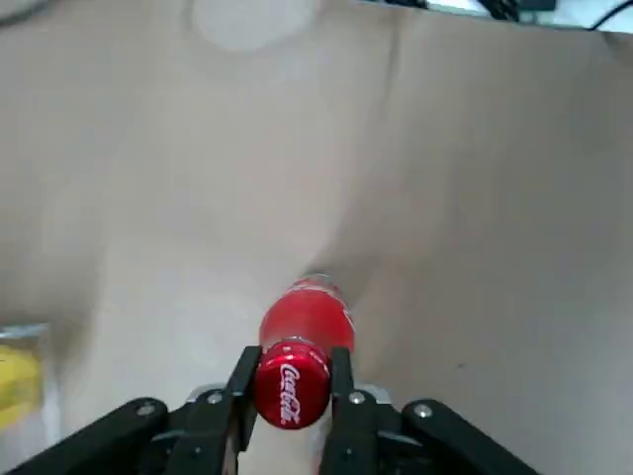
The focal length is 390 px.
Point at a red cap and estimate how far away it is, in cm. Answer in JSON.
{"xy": [293, 373], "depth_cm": 12.3}
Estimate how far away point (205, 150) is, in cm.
34.0
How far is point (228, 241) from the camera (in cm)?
33.7
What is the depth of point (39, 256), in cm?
34.6
